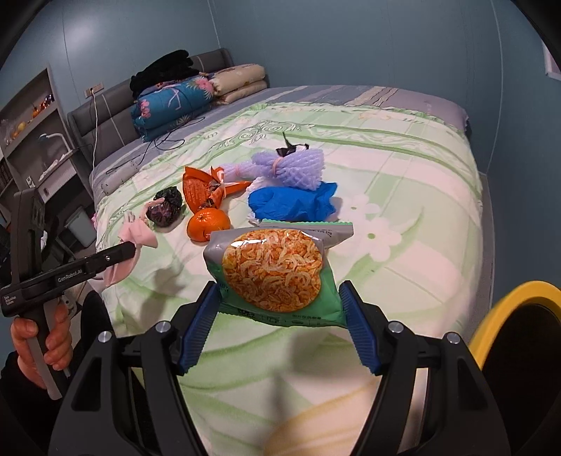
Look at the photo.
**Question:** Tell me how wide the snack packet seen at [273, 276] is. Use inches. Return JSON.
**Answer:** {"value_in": 2.3}

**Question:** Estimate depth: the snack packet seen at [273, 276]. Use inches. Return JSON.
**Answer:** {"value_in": 3.7}

